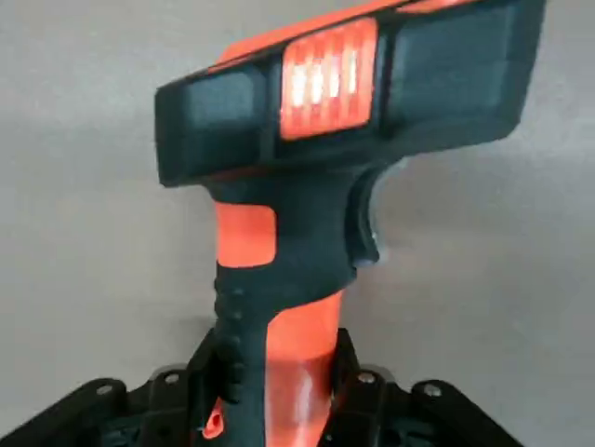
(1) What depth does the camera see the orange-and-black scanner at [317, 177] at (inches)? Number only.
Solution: 3.9
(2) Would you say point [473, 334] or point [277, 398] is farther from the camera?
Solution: point [473, 334]
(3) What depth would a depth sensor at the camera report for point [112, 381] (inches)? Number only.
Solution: 4.2
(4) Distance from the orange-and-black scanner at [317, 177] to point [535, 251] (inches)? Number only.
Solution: 4.6
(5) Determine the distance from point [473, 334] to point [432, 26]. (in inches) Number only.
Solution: 5.5
